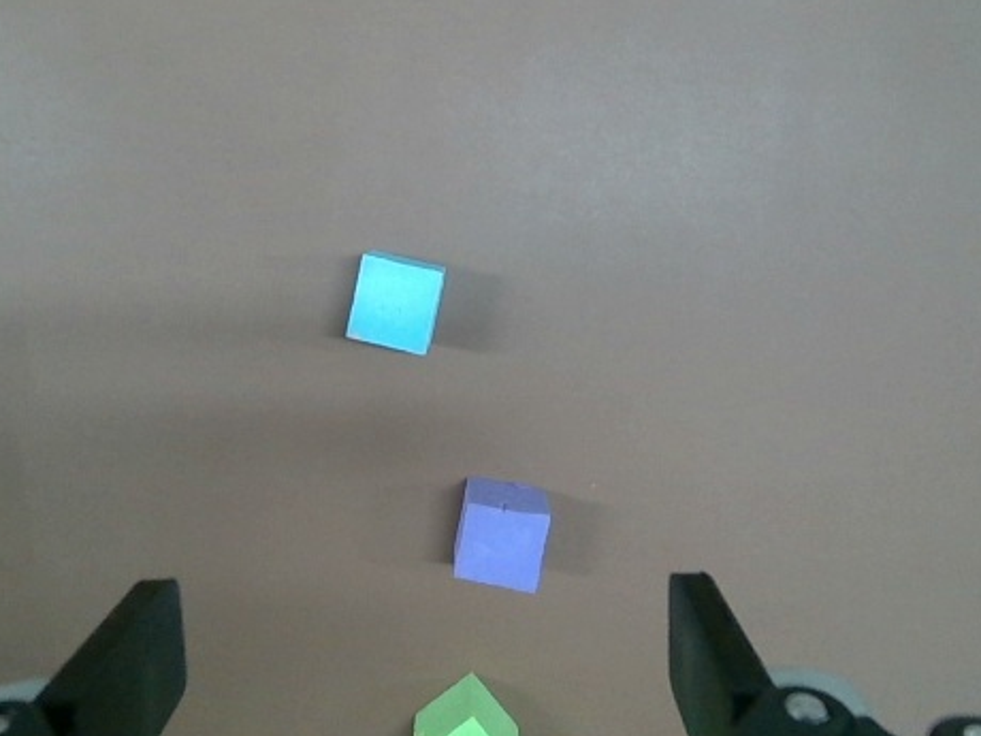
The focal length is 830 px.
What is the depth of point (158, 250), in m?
0.64
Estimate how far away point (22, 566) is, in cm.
66.4
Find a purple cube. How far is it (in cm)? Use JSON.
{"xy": [502, 532], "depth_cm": 59.5}
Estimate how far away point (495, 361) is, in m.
0.64
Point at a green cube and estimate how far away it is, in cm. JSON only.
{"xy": [468, 734], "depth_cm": 60.9}
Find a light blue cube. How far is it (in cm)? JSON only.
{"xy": [395, 301], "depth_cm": 58.1}
